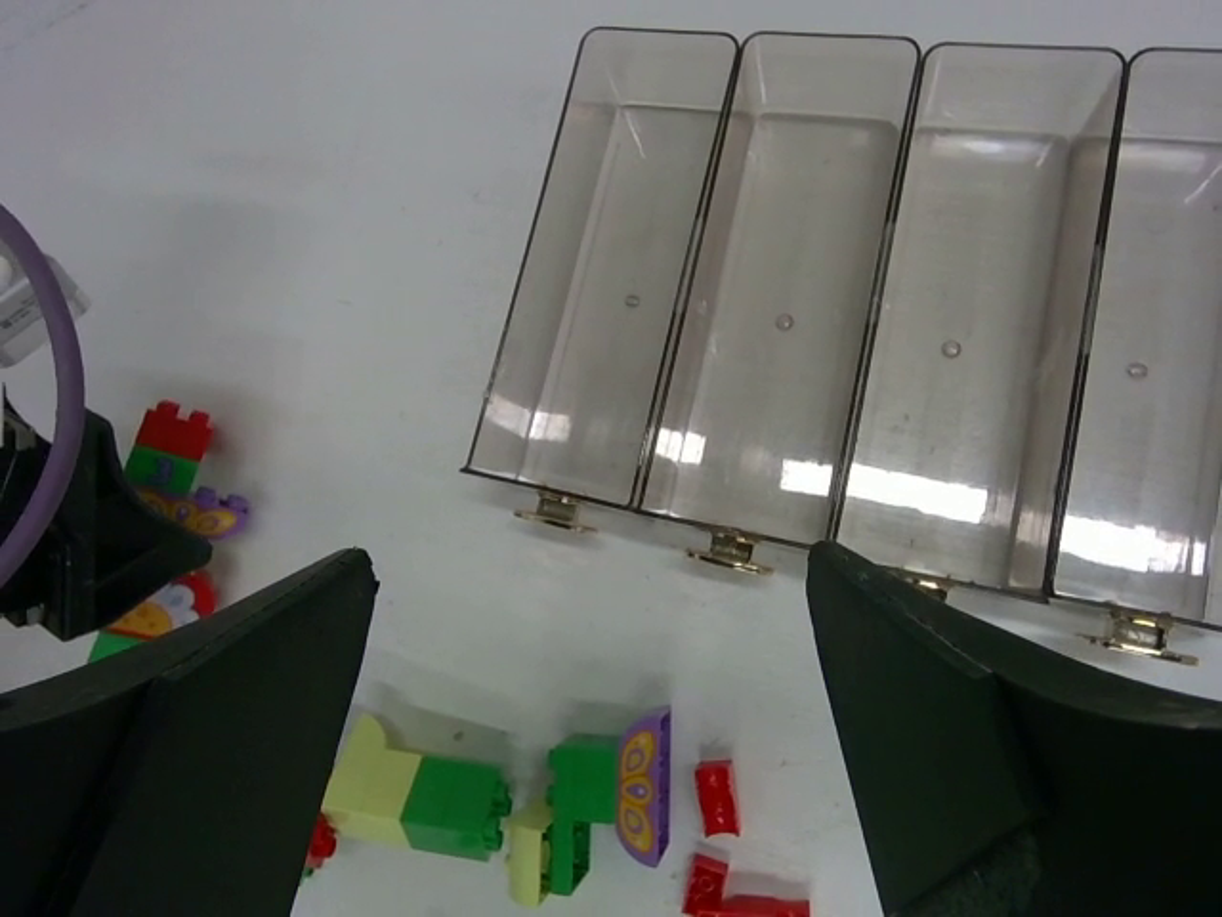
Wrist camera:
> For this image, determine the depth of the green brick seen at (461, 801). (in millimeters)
340
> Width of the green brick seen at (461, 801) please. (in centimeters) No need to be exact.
4
